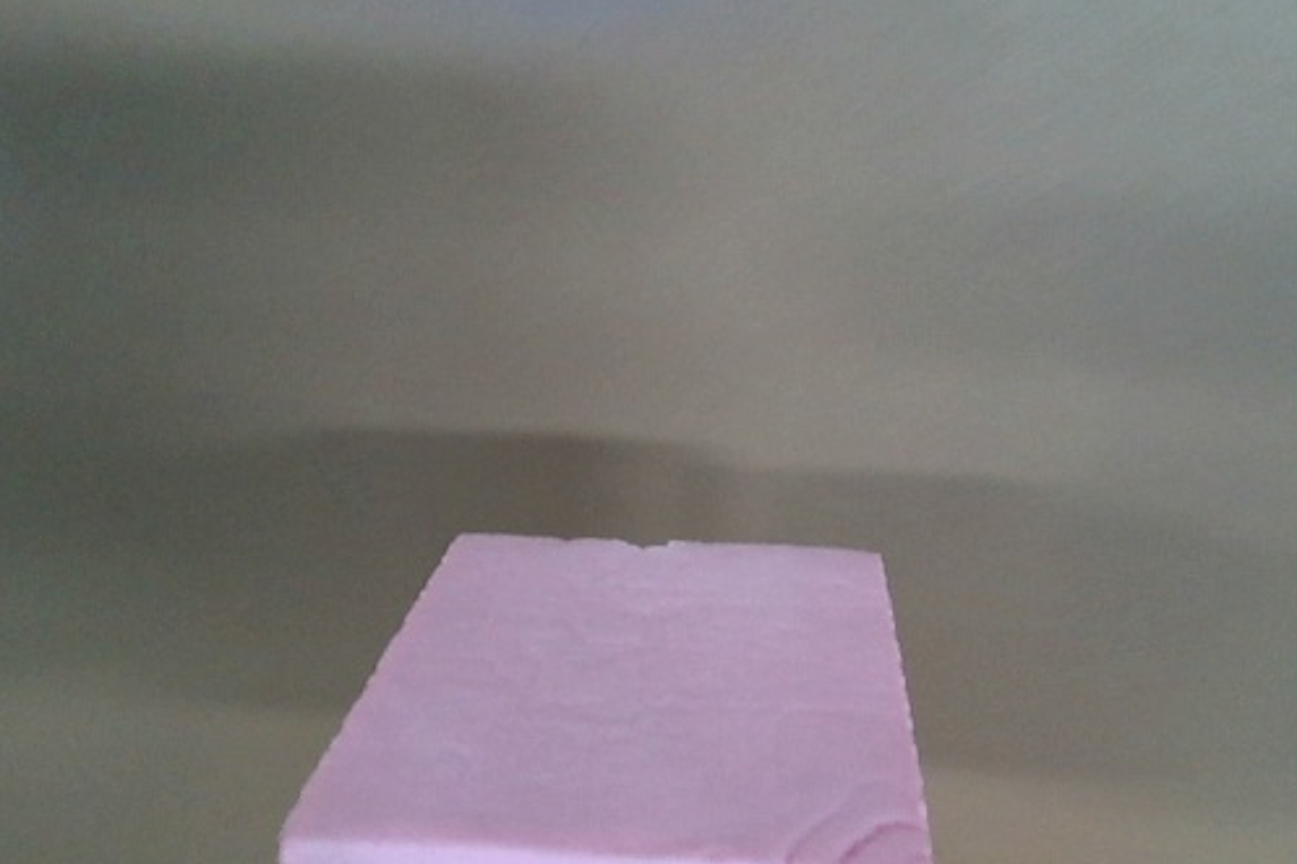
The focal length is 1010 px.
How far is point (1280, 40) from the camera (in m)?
0.176
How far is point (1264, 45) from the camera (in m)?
0.176
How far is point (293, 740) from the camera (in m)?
0.234
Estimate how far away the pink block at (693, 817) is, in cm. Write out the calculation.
Physical size ≈ 6.3 cm
Edge pixels: (290, 817), (925, 817)
Size in pixels = 925 - 290 = 635 px
Depth = focal length · physical size / size in pixels = 1010 · 6.3 / 635 = 10.0 cm
